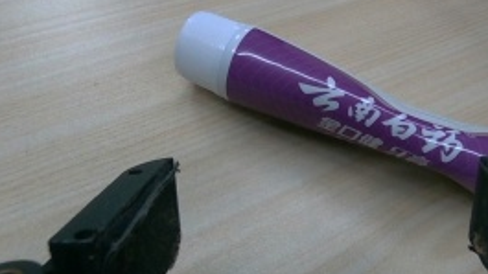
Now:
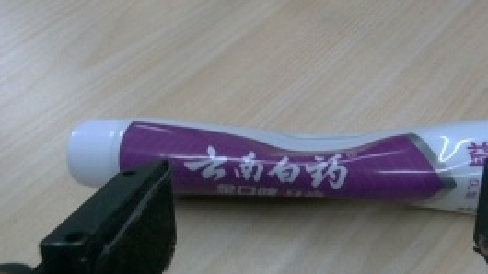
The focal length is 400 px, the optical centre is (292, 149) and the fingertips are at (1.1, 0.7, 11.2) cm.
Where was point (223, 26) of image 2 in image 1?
out of view
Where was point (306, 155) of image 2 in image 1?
[424, 120]
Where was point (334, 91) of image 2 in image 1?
[442, 78]
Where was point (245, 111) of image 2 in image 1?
[349, 66]
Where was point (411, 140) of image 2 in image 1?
out of view
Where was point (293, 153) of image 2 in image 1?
[411, 113]
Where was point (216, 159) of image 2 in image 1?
[335, 90]
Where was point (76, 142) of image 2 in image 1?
[191, 28]
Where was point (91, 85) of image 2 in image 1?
out of view
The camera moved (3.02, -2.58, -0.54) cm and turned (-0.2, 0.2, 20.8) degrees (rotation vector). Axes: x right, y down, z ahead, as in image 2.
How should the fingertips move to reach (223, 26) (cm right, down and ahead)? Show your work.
In image 1: out of view, so can't triangulate
Depth ≈ 21.7 cm
Right of the camera = (x − centre x) × depth ÷ focal length = (223 − 292) × 21.7 ÷ 400 = -3.7 cm
Down from the camera = (y − centre y) × depth ÷ focal length = (26 − 149) × 21.7 ÷ 400 = -6.7 cm
Offset = (right, down, depth) − fingertips = (-3.7, -6.7, 21.7) − (1.1, 0.7, 11.2) = (-4.8, -7.4, 10.5) cm
Between the fingers? no
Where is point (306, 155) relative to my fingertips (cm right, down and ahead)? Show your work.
In image 1: (424, 120)
Lens distortion: small
With the camera's turn undone = (424, 120) rotated by (0.2, -0.2, -20.8) degrees = (403, 74)
Shift in x = 403 − 306 = 97 px
Pixels from centre = 403 − 292 = 111 px
Depth = (focal length × move right − pixels from centre × move ahead) ÷ shift = (400 × 3.02 − 111 × (-0.54)) ÷ 97 = (1208 − (-59.94)) ÷ 97 = 1267.94 ÷ 97 = 13.1 cm
Right of the camera = (x − centre x) × depth ÷ focal length = (306 − 292) × 13.1 ÷ 400 = 0.5 cm
Down from the camera = (y − centre y) × depth ÷ focal length = (155 − 149) × 13.1 ÷ 400 = 0.2 cm
Offset = (right, down, depth) − fingertips = (0.5, 0.2, 13.1) − (1.1, 0.7, 11.2) = (-0.6, -0.5, 1.9) cm
Between the fingers? no
